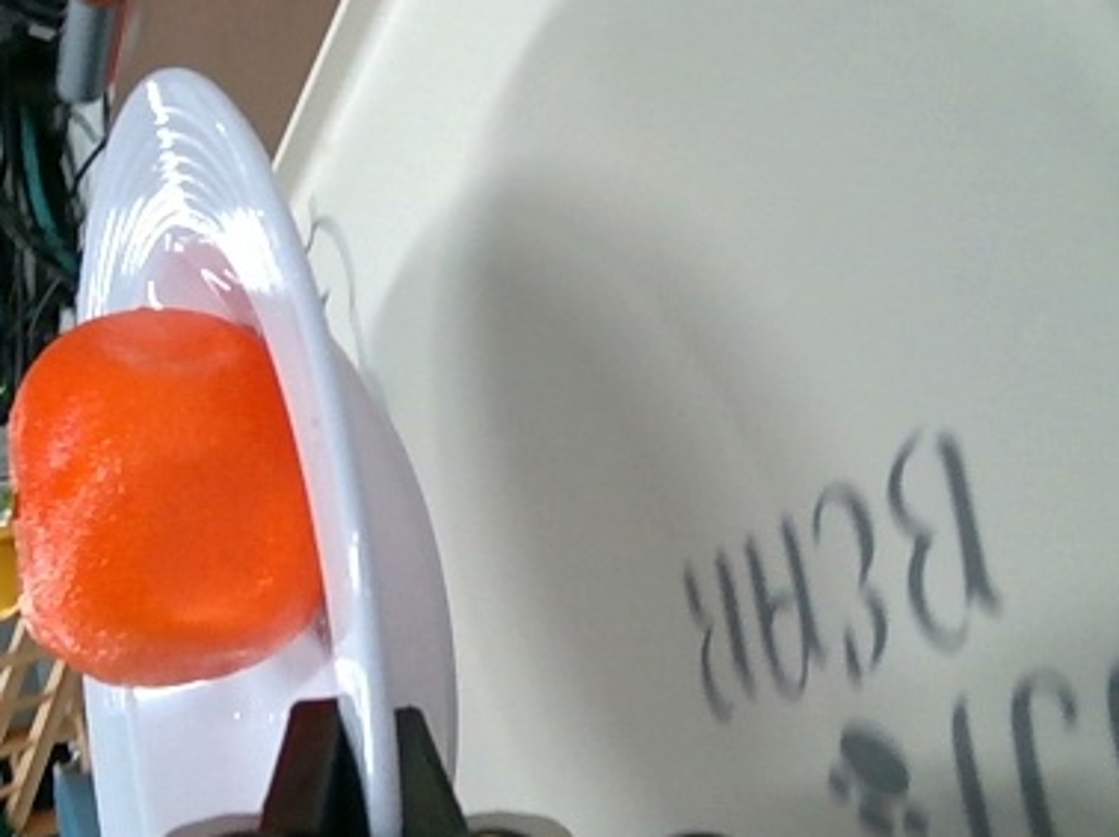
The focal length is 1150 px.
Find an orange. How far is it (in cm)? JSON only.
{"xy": [161, 504], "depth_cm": 20.5}
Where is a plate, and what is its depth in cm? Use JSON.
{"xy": [187, 229], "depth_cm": 22.7}
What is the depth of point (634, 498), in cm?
24.6
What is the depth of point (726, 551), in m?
0.222
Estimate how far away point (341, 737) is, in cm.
14.9
